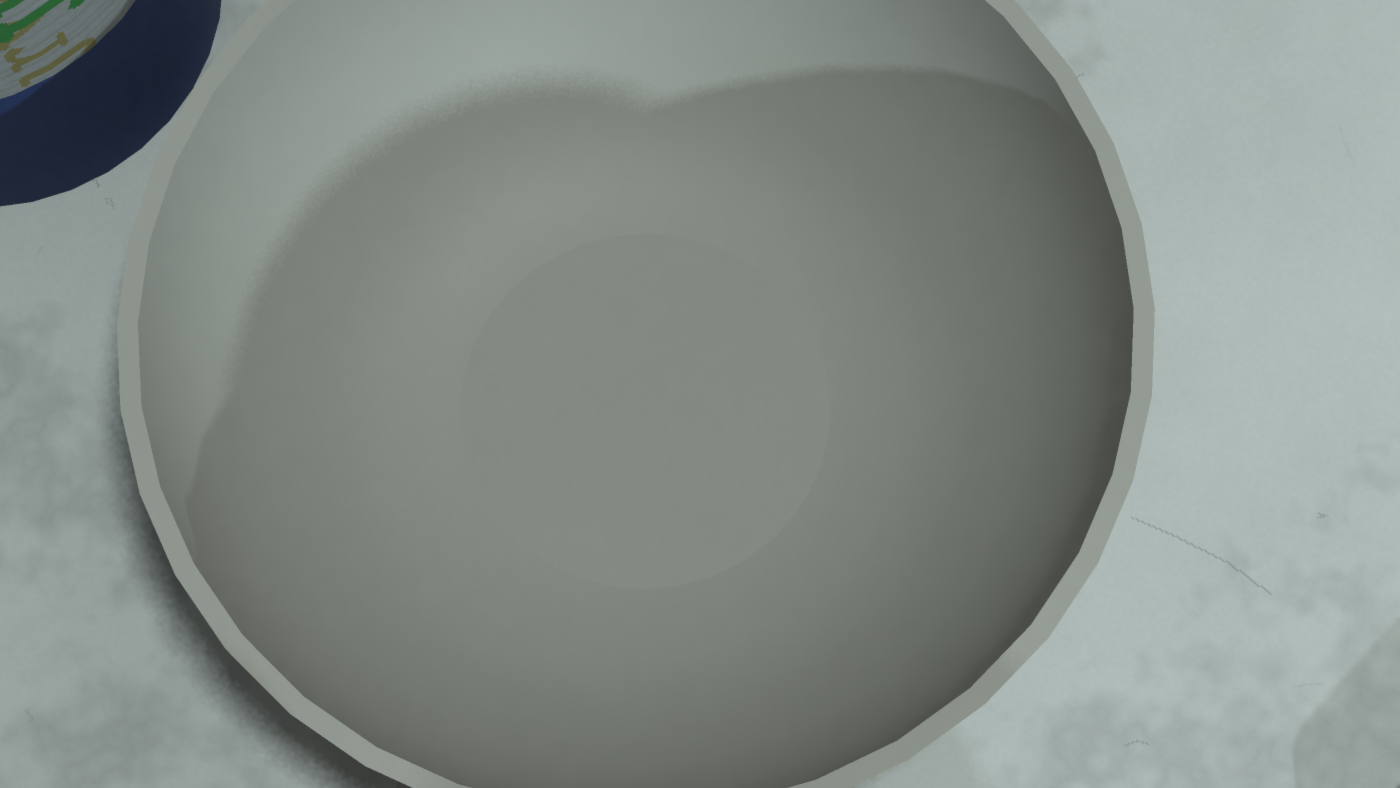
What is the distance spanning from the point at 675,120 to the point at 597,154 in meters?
0.01

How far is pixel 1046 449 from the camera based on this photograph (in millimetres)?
434

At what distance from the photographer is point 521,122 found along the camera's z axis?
1.524 feet

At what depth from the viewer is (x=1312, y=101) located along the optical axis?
1.562ft

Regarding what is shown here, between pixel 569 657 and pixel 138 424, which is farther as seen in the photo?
pixel 569 657

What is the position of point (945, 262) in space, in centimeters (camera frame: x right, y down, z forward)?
(3.8, -2.1, 45.5)

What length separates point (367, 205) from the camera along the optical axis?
0.46 m

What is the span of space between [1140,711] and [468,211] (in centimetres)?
13.2

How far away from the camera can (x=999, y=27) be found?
43.0cm

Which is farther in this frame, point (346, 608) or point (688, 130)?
point (688, 130)

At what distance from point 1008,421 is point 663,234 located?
6.5cm

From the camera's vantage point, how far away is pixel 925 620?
0.43 m

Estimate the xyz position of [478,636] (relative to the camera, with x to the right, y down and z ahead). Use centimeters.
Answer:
(-3.4, 3.7, 44.3)

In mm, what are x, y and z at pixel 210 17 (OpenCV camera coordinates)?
(-80, -62, 477)

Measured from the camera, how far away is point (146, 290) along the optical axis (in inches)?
16.46

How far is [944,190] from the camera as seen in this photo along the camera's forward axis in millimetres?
453

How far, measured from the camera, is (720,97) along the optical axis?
46.4cm

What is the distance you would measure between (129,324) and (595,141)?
0.291ft

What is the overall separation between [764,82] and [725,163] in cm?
1.5

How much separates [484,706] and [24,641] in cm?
7.7
